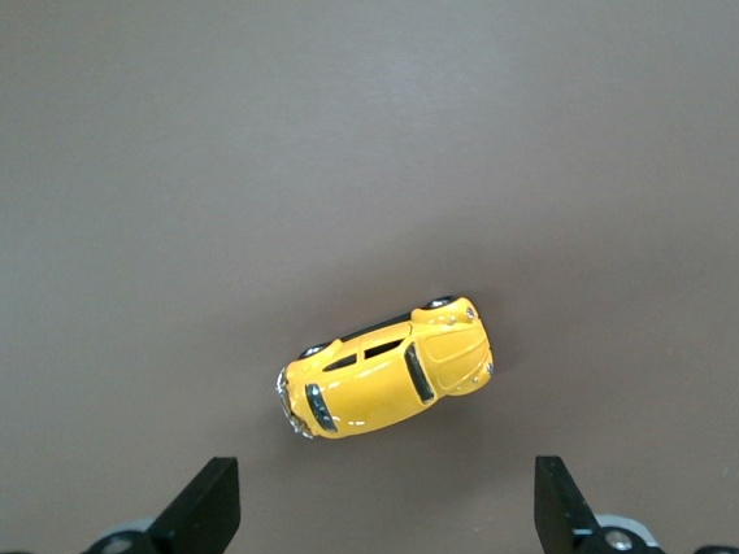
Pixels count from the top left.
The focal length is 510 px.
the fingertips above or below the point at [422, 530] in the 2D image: Above.
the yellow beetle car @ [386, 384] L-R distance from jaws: Left 5 mm.
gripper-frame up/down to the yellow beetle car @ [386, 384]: Up 5 mm.
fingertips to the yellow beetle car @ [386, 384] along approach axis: 70 mm.
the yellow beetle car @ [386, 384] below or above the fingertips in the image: Above.
